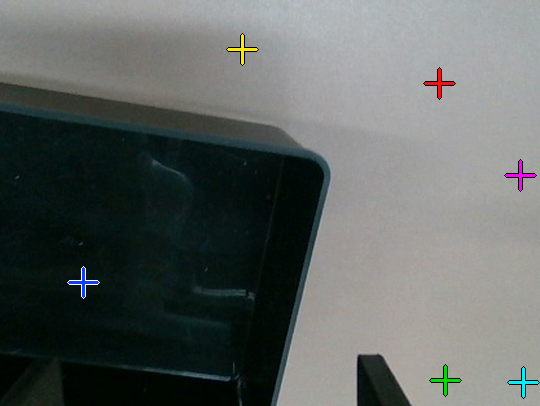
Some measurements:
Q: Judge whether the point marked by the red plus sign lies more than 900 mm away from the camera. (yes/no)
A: No
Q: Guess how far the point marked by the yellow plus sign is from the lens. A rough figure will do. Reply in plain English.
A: Depth: 345 mm.
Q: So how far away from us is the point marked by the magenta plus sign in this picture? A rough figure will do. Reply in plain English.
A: 396 mm or so.
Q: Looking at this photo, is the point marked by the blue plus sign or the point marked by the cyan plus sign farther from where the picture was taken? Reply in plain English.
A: The point marked by the cyan plus sign, it's more distant.
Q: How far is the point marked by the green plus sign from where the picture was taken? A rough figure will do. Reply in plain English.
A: That's 458 mm.
